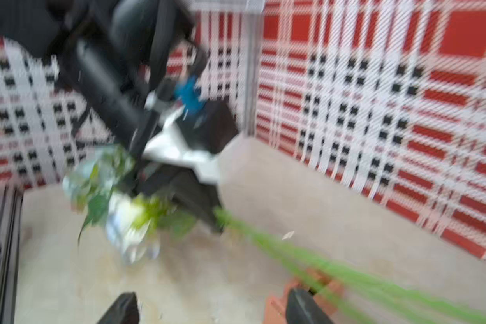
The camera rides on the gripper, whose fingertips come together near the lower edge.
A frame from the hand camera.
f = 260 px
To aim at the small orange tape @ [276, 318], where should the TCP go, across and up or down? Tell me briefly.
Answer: Jog 8.2 cm right and 22.2 cm down.
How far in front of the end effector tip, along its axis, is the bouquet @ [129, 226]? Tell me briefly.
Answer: Around 16.8 cm to go.
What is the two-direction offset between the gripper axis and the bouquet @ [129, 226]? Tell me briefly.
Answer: You'd move 9.2 cm left and 9.9 cm down.
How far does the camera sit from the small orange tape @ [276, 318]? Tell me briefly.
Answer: Somewhere near 33.0 cm.
